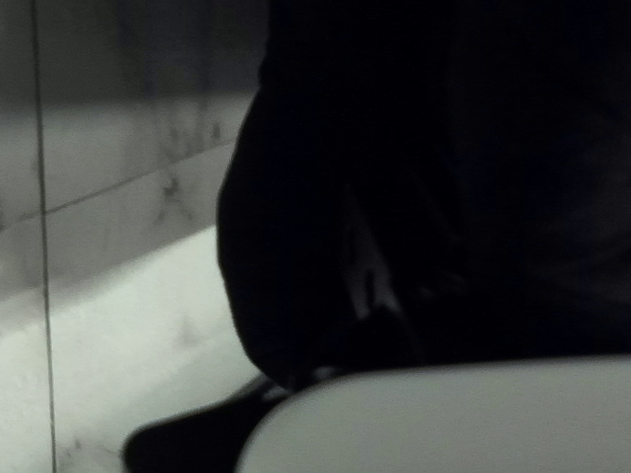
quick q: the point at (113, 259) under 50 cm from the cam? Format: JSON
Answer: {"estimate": true}
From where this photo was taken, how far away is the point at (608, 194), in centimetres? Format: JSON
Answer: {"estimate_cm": 10.0}
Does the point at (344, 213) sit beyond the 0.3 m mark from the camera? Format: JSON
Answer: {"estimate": false}
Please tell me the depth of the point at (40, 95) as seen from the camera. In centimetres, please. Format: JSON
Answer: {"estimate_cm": 19.6}
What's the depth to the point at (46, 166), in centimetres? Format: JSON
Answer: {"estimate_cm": 21.4}
